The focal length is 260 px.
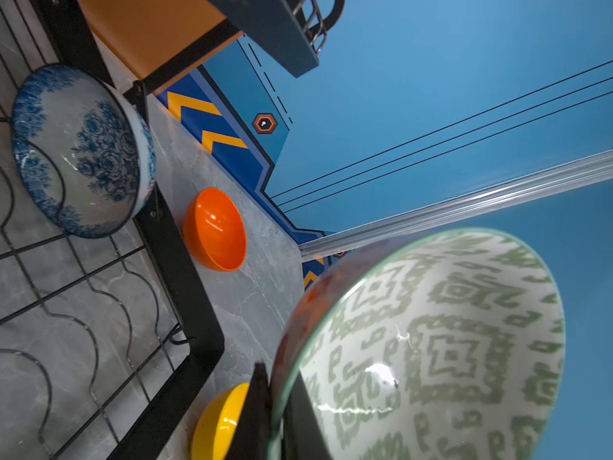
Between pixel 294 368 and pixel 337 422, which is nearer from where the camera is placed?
pixel 294 368

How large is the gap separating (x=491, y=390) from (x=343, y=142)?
480mm

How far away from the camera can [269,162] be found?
56.0 centimetres

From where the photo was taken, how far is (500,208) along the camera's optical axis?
73.2 centimetres

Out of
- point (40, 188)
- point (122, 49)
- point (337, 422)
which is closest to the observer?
point (337, 422)

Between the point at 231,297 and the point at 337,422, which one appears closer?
the point at 337,422

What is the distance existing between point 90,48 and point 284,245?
1.763 feet

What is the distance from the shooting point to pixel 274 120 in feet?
1.57

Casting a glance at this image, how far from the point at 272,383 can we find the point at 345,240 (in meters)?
0.77

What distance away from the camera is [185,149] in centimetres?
41.0

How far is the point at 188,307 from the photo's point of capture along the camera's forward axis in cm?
27.9

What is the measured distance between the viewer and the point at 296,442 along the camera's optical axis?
6.1cm

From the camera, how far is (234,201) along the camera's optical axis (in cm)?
51.8

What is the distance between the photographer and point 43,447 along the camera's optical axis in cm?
16.9

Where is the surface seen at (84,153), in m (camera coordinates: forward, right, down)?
(0.216, -0.201, -0.065)

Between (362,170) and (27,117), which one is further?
(362,170)

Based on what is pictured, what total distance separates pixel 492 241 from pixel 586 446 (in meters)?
0.70

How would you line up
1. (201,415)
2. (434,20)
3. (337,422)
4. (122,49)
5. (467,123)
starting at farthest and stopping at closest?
(467,123), (434,20), (122,49), (201,415), (337,422)

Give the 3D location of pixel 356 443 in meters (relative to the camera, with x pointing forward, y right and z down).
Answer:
(0.122, 0.022, 0.089)

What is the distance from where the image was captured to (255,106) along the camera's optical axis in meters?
0.45

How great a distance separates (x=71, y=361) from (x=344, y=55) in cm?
47.6

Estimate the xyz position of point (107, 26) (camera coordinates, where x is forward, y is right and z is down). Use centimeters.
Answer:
(30.4, -25.2, -24.1)

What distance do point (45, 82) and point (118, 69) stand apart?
0.19m
